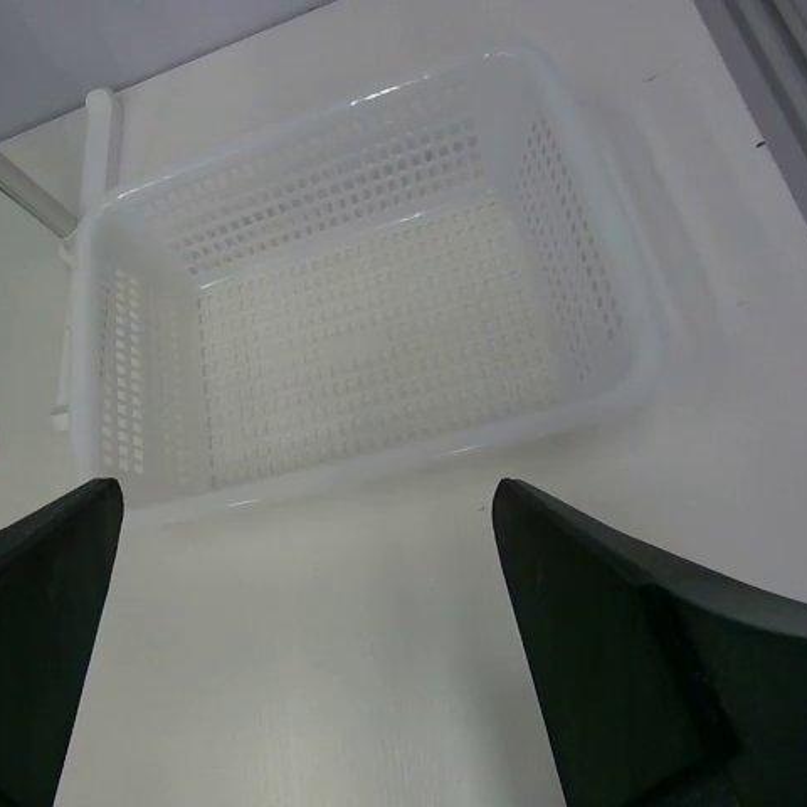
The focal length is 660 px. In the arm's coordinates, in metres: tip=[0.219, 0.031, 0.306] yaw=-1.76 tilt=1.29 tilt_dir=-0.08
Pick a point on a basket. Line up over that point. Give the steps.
Basket: pixel (130, 353)
Going straight down, the gripper lands at: (475, 615)
Gap right in the picture ≈ -0.221 m
Gap up in the picture ≈ 0.185 m
Picture right, in the arm's axes = (cos(yaw), sin(yaw)) = (cos(-1.76), sin(-1.76)) = (-0.188, -0.982)
Picture up, in the arm's axes = (-sin(yaw), cos(yaw)) = (0.982, -0.188)
Move = gap right × picture right + gap up × picture up = -0.221 × (-0.188, -0.982) + 0.185 × (0.982, -0.188) = (0.223, 0.182) m
Goal = tip + move = (0.219, 0.031) + (0.223, 0.182) = (0.442, 0.213) m
Length of the move = √(0.223² + 0.182²) = 0.288 m
Lined up already (within 0.02 m)? 0.288 ≥ 0.02, so no
